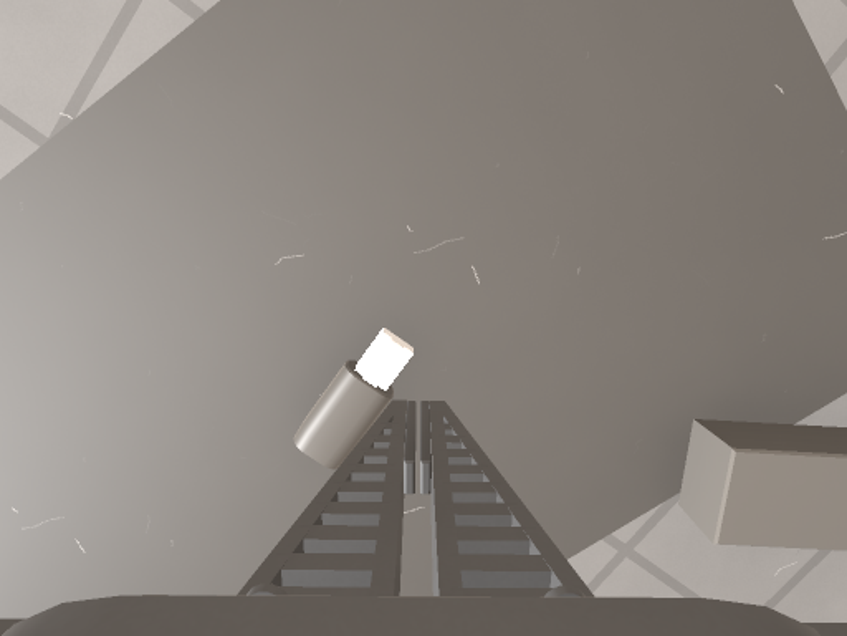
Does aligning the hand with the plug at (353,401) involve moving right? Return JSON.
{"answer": false}
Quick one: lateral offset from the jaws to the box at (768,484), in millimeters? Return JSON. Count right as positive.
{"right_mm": 104}
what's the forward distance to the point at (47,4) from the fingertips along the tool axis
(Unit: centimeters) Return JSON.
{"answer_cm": 4.3}
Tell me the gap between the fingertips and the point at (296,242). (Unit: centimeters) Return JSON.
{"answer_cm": 6.6}
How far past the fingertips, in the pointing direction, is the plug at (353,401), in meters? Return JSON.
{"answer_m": 0.018}
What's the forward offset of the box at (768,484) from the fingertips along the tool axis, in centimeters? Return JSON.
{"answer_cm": 0.6}
